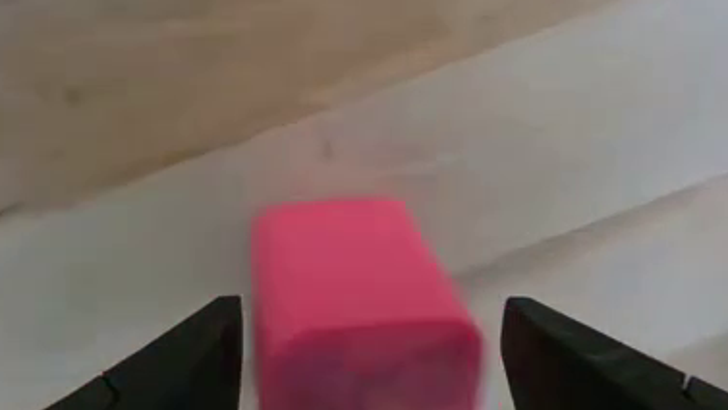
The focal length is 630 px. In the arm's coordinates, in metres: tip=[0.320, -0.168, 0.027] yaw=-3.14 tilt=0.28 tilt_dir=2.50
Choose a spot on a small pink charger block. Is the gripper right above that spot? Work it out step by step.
Small pink charger block: at (360, 335)
Going straight down, the gripper lands at: (376, 323)
Offset right in the picture ≈ -0.008 m
Offset up in the picture ≈ 0.013 m
Picture right, in the arm's axes = (cos(yaw), sin(yaw)) = (cos(-3.14), sin(-3.14)) = (-1.000, -0.002)
Picture up, in the arm's axes = (-sin(yaw), cos(yaw)) = (0.002, -1.000)
Move = offset right × picture right + offset up × picture up = -0.008 × (-1.000, -0.002) + 0.013 × (0.002, -1.000) = (0.008, -0.013) m
Target = tip + move = (0.320, -0.168) + (0.008, -0.013) = (0.328, -0.181) m
Length of the move = √(0.008² + (-0.013)²) = 0.015 m
Lined up (within 0.02 m)? 0.015 < 0.02, so yes
